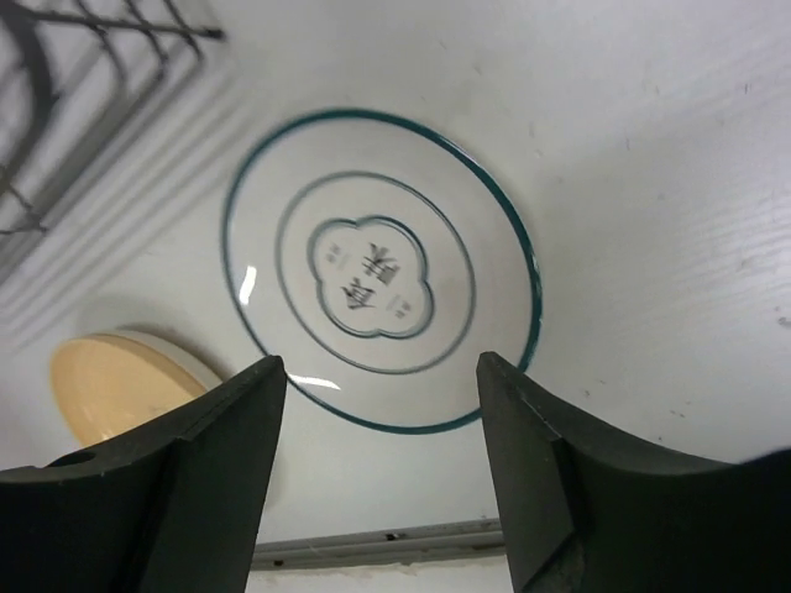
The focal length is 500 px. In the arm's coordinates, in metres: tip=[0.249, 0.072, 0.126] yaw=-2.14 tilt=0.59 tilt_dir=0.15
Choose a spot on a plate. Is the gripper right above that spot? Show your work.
Plate: at (380, 262)
Where the gripper would land: (485, 252)
Error right in the picture ≈ -0.056 m
Error up in the picture ≈ -0.012 m
Picture right, in the arm's axes = (cos(yaw), sin(yaw)) = (cos(-2.14), sin(-2.14)) = (-0.539, -0.842)
Picture up, in the arm's axes = (-sin(yaw), cos(yaw)) = (0.842, -0.539)
Move = error right × picture right + error up × picture up = -0.056 × (-0.539, -0.842) + (-0.012) × (0.842, -0.539) = (0.020, 0.054) m
Target = tip + move = (0.249, 0.072) + (0.020, 0.054) = (0.269, 0.126) m
Distance to move = √(0.020² + 0.054²) = 0.058 m
Lined up (within 0.02 m)? 0.058 ≥ 0.02, so no
